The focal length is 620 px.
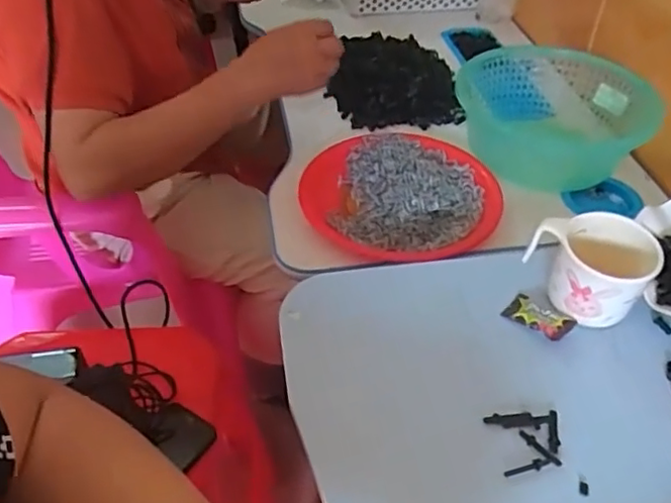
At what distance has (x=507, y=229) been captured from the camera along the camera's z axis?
27.32 inches

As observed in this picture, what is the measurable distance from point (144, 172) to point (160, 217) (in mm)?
179

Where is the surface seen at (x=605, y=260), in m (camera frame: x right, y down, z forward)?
(0.235, 0.007, 0.538)

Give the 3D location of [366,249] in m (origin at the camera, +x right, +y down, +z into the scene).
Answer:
(0.033, -0.002, 0.660)

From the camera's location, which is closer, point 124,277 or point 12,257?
point 124,277

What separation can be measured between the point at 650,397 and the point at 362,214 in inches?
14.00

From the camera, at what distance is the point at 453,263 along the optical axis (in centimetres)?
57.5

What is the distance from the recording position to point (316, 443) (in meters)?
0.464

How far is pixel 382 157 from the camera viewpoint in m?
0.791

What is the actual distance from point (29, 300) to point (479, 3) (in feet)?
3.105

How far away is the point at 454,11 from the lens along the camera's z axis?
116.6cm

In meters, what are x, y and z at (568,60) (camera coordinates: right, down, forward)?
(0.320, -0.263, 0.848)

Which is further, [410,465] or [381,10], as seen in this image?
[381,10]

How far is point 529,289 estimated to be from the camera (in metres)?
0.548

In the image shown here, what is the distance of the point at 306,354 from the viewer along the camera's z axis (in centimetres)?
50.8

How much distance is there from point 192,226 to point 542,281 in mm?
572

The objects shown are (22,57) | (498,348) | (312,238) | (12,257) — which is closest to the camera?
(498,348)

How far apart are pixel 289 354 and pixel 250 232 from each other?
455 millimetres

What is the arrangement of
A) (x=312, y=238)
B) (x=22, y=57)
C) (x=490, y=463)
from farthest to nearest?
(x=22, y=57) → (x=312, y=238) → (x=490, y=463)

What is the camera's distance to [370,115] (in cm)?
90.0

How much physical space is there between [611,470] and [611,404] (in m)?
0.053

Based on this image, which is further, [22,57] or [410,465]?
[22,57]

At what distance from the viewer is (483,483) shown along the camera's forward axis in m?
0.431
